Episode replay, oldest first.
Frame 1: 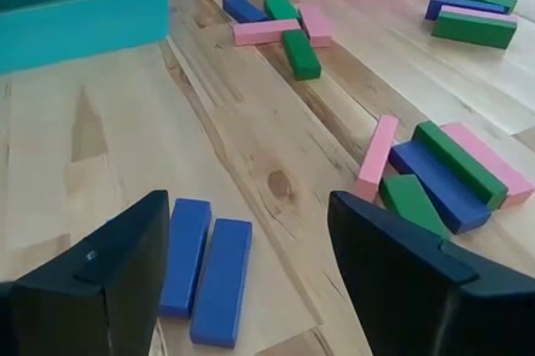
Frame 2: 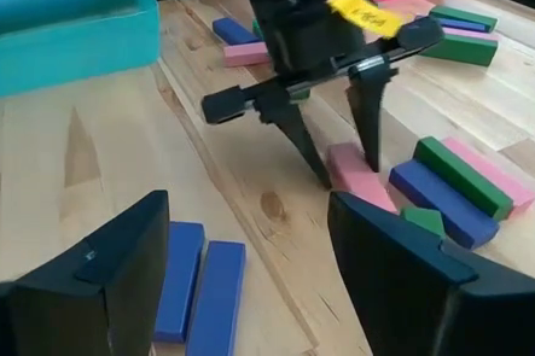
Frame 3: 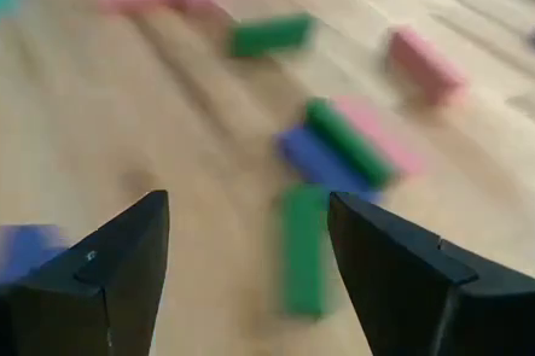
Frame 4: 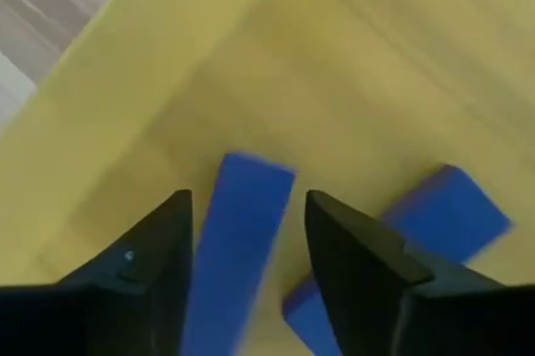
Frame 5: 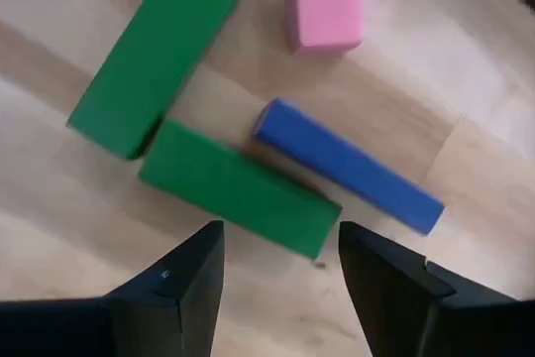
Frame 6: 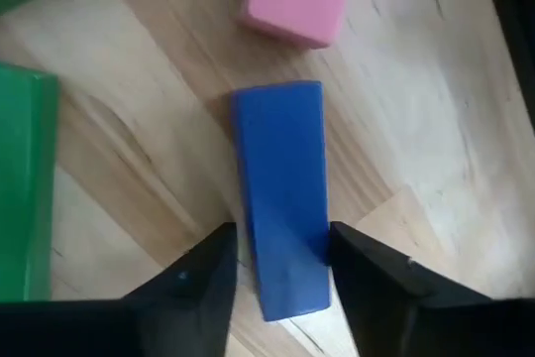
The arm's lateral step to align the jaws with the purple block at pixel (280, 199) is 0.4 centimetres left.
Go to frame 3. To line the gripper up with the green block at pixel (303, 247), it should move 3.4 centimetres right and 7.6 centimetres down.
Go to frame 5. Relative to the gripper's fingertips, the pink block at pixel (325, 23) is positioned 1.5 centimetres right, 6.8 centimetres up and 4.3 centimetres forward.
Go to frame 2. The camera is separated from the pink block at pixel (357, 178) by 29.4 centimetres.
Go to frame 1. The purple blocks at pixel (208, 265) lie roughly 14.1 centimetres from the fingertips.
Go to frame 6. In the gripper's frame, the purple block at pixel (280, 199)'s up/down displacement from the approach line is 1.7 centimetres up.
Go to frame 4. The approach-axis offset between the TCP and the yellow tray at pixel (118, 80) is 5.8 centimetres.
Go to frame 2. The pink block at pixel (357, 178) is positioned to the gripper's right.
